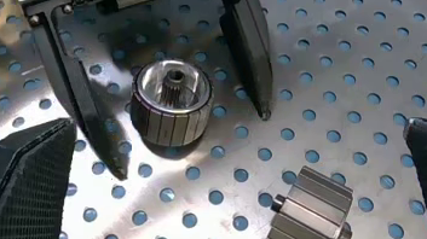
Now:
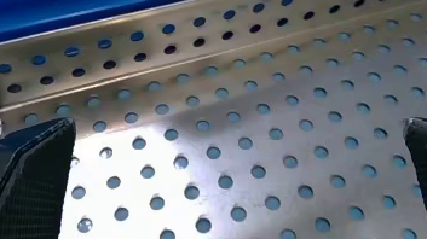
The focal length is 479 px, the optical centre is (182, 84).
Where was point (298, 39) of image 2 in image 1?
out of view
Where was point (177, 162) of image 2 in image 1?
out of view
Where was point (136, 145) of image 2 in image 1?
out of view
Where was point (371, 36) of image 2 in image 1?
out of view
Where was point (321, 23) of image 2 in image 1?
out of view
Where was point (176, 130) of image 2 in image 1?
out of view
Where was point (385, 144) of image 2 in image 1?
out of view
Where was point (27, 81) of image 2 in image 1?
out of view
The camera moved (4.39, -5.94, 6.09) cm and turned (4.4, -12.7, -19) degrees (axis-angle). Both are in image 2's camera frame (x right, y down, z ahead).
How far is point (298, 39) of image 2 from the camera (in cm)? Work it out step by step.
In image 1: out of view, so can't triangulate
Depth ≈ 24.5 cm
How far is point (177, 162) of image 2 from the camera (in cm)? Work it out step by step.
In image 1: out of view, so can't triangulate
Depth ≈ 20.3 cm
